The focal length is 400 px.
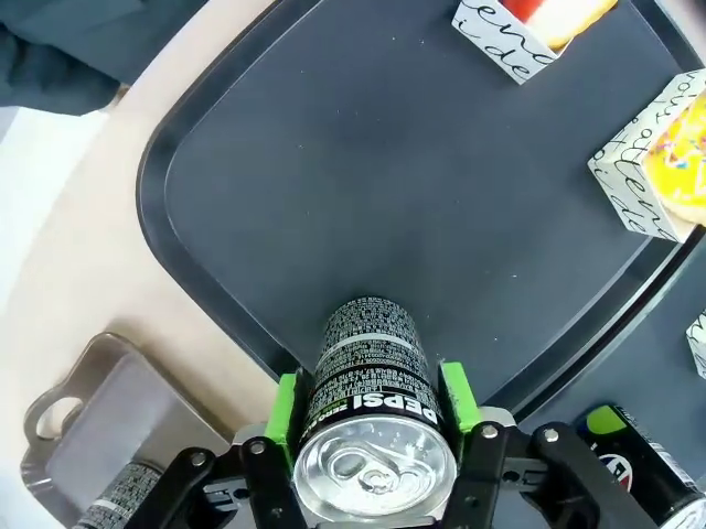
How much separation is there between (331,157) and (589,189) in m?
0.147

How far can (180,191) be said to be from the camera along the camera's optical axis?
0.213 m

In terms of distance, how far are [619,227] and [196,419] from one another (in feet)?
0.977

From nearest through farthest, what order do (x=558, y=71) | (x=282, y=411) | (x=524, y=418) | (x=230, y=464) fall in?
(x=230, y=464)
(x=282, y=411)
(x=558, y=71)
(x=524, y=418)

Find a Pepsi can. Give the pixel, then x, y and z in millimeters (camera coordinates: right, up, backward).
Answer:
(370, 376), at (5, -32, -118)

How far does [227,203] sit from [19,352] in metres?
0.246

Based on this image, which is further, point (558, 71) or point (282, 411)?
point (558, 71)

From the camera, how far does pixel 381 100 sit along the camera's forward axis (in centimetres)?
19.6

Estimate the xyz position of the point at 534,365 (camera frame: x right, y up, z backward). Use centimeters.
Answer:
(11.1, -5.8, -22.2)

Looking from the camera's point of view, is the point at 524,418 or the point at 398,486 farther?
the point at 524,418

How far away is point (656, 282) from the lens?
0.678 ft

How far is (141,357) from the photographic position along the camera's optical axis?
0.232 metres

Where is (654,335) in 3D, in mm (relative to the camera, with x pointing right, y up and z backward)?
(205, -44, -214)

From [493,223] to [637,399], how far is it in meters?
0.175

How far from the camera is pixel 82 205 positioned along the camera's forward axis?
0.220m

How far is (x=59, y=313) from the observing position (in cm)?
23.9

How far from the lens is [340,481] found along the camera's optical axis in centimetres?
10.0

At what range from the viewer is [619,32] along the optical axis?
0.568ft
